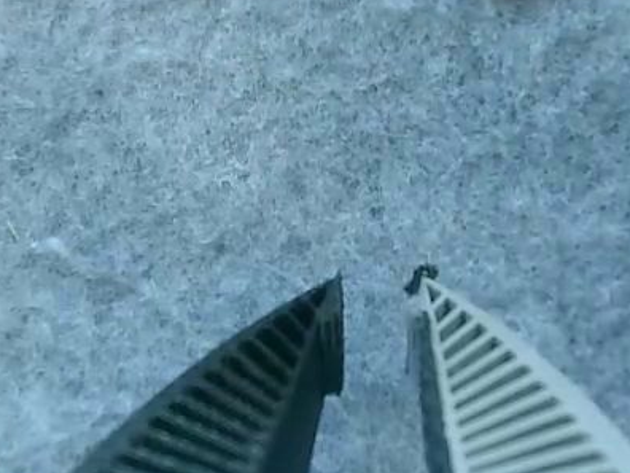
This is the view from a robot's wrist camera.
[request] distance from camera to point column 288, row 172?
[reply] ~16.5 cm
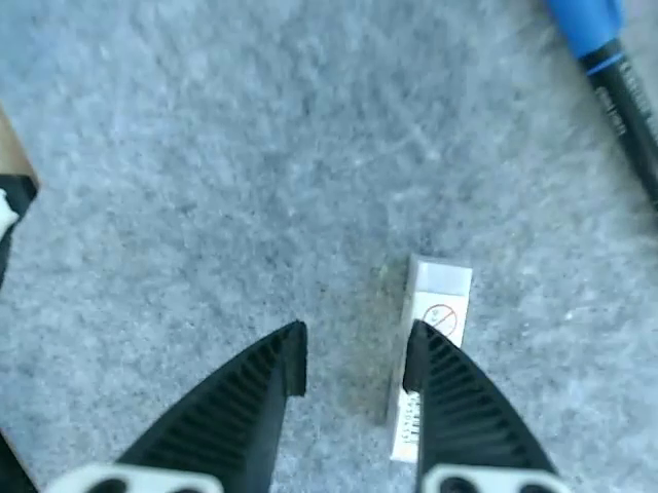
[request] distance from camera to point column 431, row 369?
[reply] ~10.5 cm
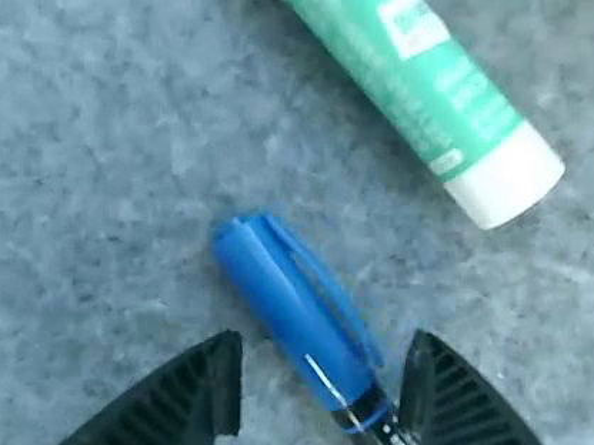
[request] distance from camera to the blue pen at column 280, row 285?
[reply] ~11.9 cm
